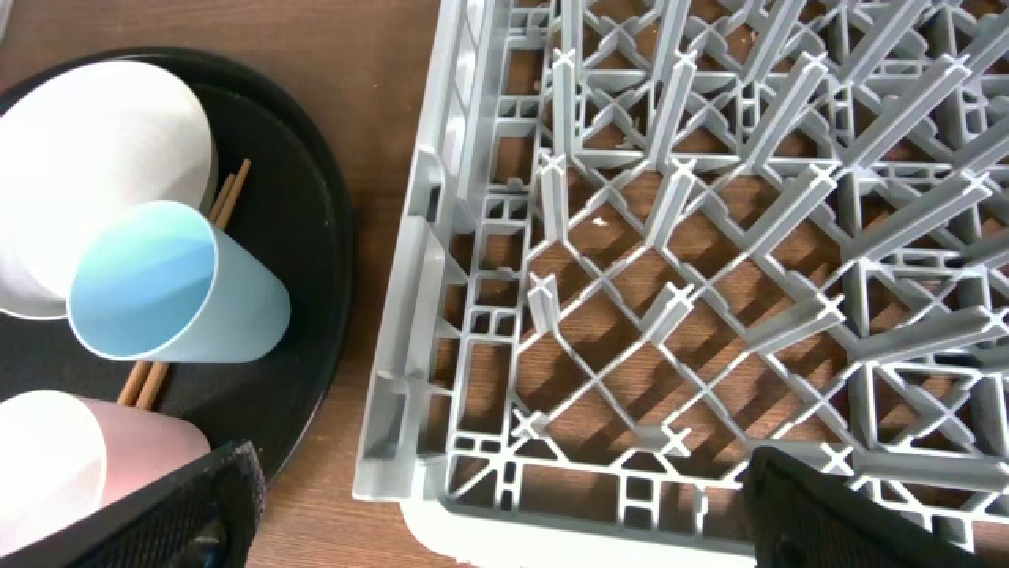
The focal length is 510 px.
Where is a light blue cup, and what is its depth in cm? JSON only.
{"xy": [177, 300], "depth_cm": 28.3}
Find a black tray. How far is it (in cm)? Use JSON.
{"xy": [249, 401], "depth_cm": 30.0}
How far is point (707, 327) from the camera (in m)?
0.28
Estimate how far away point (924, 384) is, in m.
0.25
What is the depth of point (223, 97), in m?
0.36
